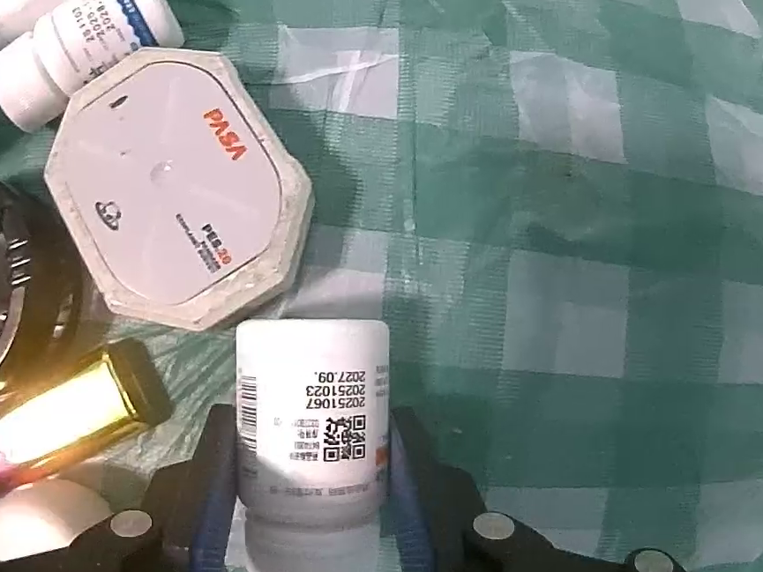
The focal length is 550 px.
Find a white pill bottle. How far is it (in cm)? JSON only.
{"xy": [311, 382], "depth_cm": 10.0}
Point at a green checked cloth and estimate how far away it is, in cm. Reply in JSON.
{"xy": [620, 152], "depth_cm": 13.0}
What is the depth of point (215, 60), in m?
0.117
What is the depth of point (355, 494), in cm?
10.1
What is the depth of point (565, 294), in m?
0.128
